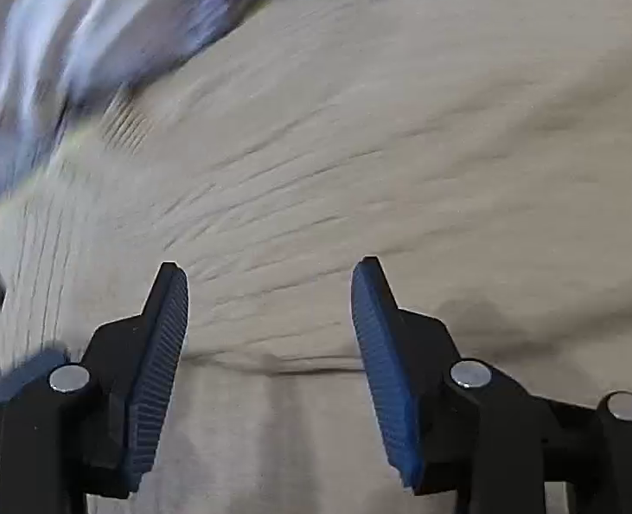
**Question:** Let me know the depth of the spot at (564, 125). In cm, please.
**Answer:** approx. 14.2 cm

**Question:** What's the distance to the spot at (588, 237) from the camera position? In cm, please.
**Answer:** approx. 12.8 cm

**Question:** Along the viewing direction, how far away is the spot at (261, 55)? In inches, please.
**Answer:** approx. 10.2 in

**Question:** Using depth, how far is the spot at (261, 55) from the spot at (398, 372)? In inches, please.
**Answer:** approx. 8.3 in

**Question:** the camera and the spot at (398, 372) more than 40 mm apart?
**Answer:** yes

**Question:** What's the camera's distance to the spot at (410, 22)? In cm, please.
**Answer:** approx. 19.8 cm

